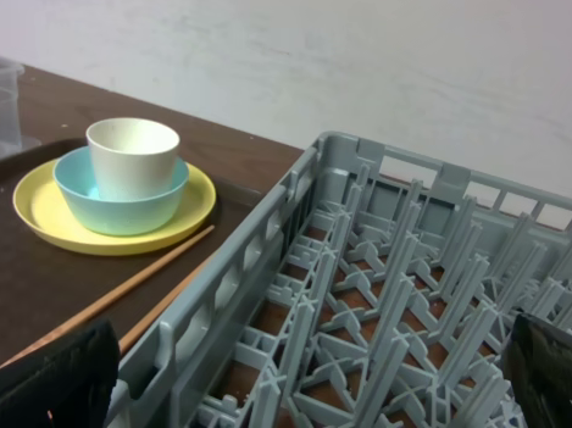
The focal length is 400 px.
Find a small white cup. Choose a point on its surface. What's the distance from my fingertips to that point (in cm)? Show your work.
Where the fingertips would meet: at (304, 352), depth ≈ 9.5 cm
Small white cup: at (133, 143), depth ≈ 36.9 cm
Ahead = object depth − fingertip depth = 36.9 − 9.5 = 27.4 cm
Right of the fingertips ≈ -16.0 cm
Down from the fingertips ≈ -9.4 cm
Total distance = √(ahead² + right² + down²) = √(27.4² + (-16.0)² + (-9.4)²) = 33.1 cm
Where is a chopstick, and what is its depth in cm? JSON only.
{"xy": [182, 246], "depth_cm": 36.9}
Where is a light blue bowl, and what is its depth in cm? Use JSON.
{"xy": [117, 218], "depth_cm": 34.5}
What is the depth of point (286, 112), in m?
0.618
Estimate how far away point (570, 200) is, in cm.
39.8
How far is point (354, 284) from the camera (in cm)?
36.2
